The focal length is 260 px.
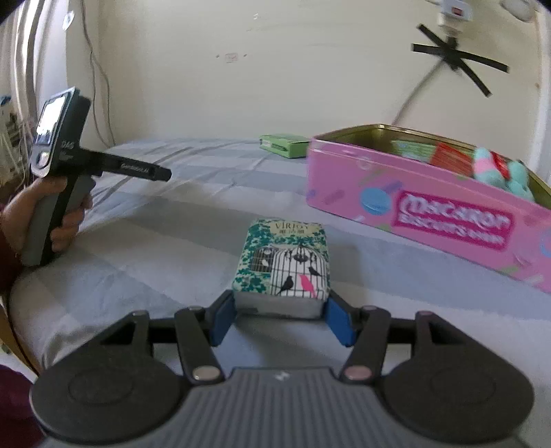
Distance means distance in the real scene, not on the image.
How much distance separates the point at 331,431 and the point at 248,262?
0.360 feet

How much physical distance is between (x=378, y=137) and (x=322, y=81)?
184 mm

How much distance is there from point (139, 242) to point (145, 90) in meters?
0.694

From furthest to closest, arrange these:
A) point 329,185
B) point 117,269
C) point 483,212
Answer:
point 329,185 > point 117,269 > point 483,212

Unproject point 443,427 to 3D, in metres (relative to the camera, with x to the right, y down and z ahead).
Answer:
(0.032, 0.038, 0.033)

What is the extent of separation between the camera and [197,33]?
49.3 cm

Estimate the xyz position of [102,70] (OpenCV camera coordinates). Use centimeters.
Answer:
(-67.9, -62.6, 62.2)

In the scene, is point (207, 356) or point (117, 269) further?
point (117, 269)

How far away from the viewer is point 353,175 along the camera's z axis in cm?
22.5

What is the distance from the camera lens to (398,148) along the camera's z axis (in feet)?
1.398

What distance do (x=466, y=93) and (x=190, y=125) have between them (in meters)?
0.720

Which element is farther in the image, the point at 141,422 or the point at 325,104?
the point at 325,104

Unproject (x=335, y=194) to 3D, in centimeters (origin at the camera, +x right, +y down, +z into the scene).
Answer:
(5.1, -4.2, 24.6)

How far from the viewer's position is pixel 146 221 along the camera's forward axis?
255 mm

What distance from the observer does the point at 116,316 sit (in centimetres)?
14.8

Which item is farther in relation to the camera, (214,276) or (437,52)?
(437,52)

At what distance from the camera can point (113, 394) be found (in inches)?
1.59

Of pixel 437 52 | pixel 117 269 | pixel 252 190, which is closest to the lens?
pixel 117 269

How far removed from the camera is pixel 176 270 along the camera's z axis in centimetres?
19.3

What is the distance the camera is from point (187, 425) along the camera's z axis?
0.038 metres

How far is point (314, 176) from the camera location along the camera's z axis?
9.95 inches

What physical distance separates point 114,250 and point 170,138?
1.975 ft

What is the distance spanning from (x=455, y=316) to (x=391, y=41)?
540mm
